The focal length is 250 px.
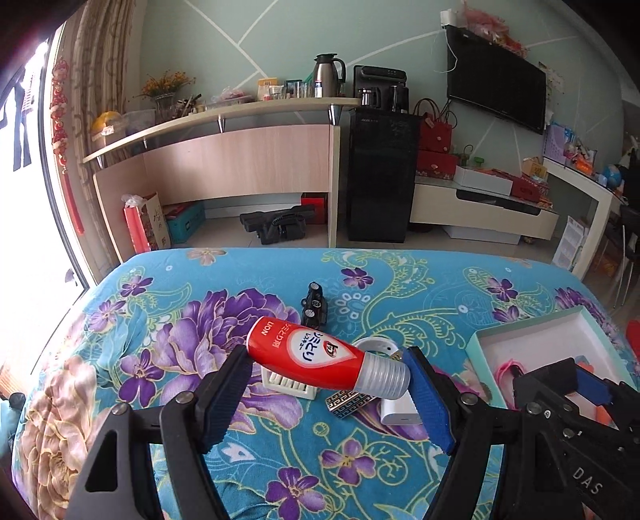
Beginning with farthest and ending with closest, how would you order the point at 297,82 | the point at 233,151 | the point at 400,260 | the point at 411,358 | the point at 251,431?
the point at 233,151, the point at 297,82, the point at 400,260, the point at 251,431, the point at 411,358

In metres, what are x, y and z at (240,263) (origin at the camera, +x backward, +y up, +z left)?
(-0.386, 0.031, 0.138)

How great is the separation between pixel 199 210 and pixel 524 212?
7.361 ft

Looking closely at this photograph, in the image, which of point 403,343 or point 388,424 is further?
point 403,343

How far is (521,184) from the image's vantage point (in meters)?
1.19

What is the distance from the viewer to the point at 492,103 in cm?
97.8

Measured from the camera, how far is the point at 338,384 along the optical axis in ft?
0.32

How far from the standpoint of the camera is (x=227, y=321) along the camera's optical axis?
0.29 meters

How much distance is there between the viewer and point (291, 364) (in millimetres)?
100

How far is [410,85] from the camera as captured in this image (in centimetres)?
105.8

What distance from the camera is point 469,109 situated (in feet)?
3.74

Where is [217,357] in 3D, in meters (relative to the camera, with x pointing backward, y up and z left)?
(-0.243, -0.082, 0.118)

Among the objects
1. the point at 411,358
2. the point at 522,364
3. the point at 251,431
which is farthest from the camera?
the point at 522,364

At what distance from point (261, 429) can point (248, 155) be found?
1367mm

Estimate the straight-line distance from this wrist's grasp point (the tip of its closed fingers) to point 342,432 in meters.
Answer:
0.11

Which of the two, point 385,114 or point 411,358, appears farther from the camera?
point 385,114

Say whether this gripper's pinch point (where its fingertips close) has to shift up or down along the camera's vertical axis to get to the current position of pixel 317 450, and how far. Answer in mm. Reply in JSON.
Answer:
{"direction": "down", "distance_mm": 106}

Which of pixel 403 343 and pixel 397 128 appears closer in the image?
pixel 403 343

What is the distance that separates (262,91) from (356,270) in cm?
131.4

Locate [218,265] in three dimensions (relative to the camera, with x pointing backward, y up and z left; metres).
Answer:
(-0.380, 0.029, 0.176)

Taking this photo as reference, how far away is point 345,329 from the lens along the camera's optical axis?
280 mm

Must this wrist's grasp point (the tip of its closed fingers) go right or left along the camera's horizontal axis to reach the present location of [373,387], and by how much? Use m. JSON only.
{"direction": "right", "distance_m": 0.021}

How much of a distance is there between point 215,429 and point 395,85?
4.692 feet

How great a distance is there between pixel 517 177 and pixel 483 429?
202.9cm

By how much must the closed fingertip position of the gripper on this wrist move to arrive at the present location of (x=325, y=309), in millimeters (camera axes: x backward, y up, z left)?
(-149, 4, -1)

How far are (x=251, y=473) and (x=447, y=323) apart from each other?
0.28 m

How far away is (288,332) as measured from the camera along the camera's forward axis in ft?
0.35
